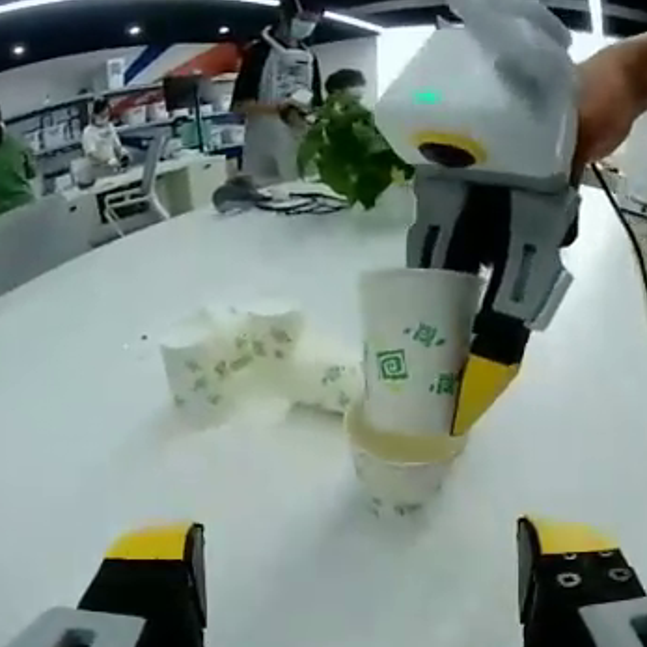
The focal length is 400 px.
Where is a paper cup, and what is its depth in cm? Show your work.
Pixel: (416, 310)
Edge pixels: (421, 269), (421, 433)
Size in pixels = 433 - 269 = 164 px
Physical size ≈ 8.2 cm
Distance from the camera = focal length · physical size / size in pixels = 400 · 8.2 / 164 = 20.0 cm
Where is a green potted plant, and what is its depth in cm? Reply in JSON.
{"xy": [347, 148], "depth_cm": 73.0}
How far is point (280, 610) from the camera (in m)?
0.205
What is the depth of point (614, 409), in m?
0.345
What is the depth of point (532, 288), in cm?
16.4
